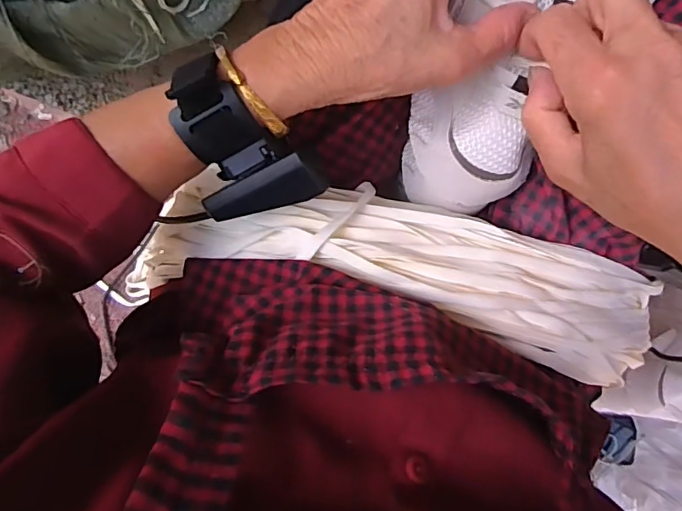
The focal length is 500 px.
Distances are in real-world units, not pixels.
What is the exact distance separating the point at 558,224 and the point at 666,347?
0.391m

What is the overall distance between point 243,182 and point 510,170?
16.2cm

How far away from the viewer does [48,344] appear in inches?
10.07

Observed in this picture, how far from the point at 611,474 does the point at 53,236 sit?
0.837 m

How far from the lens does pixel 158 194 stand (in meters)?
0.278

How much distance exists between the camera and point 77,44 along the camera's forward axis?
1.865 feet

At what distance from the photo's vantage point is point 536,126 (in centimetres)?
25.9

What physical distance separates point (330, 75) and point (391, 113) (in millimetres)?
105

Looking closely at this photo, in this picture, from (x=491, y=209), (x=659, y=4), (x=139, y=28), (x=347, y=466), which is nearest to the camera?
(x=347, y=466)

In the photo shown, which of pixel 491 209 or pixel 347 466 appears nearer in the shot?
pixel 347 466

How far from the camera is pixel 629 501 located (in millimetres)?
748

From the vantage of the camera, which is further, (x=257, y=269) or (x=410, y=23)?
(x=257, y=269)

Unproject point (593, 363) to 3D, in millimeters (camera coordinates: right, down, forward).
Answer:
(160, 68, 316)

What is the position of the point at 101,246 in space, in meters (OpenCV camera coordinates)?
(-0.129, -0.005, 0.274)

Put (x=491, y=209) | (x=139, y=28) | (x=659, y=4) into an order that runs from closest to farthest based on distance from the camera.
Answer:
(x=659, y=4) → (x=491, y=209) → (x=139, y=28)

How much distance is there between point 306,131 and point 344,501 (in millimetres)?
216

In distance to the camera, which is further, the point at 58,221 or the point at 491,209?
the point at 491,209

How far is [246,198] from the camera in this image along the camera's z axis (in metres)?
0.294

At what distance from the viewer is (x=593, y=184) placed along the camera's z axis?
237 millimetres

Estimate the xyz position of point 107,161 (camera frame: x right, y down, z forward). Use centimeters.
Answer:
(-11.4, -4.6, 25.0)

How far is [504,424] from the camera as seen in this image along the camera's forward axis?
0.807 feet

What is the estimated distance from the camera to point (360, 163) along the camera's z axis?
35.3cm
